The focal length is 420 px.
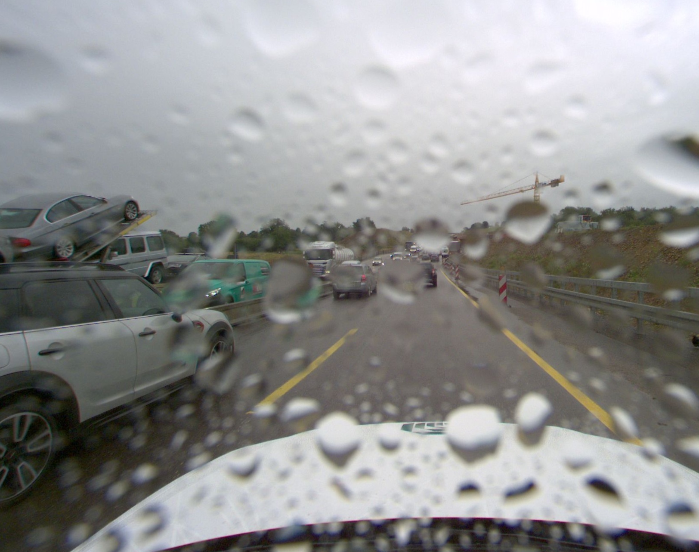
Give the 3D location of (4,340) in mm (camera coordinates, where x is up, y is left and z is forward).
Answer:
(-420, 2220, 3306)

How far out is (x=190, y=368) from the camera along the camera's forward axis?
17.0ft

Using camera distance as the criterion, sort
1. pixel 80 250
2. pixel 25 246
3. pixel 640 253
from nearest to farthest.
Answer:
pixel 25 246 < pixel 80 250 < pixel 640 253

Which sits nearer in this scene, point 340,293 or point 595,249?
point 340,293

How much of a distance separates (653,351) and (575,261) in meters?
24.6

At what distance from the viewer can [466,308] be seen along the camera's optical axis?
14.7 m

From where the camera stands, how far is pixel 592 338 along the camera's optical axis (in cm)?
779

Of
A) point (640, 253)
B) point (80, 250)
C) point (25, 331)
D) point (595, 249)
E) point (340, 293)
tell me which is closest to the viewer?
point (25, 331)

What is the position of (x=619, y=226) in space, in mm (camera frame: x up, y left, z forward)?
(3718, -20503, 28175)

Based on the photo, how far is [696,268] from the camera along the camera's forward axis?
14.9 metres

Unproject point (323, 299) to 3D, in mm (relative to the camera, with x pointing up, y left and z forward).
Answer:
(-1053, 936, 19578)

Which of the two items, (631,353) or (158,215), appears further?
(158,215)

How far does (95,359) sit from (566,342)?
23.5 ft

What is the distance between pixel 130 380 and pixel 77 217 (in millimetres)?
11009

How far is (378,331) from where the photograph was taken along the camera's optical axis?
9.85 meters

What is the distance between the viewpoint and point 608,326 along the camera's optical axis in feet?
30.6

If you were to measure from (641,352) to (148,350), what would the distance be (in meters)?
7.15

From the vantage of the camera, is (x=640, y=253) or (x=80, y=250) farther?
(x=640, y=253)

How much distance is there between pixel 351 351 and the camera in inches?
303

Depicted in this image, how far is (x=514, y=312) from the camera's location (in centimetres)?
1236

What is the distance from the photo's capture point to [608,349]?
668 cm

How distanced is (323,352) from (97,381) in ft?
13.9

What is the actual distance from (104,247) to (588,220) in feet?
173
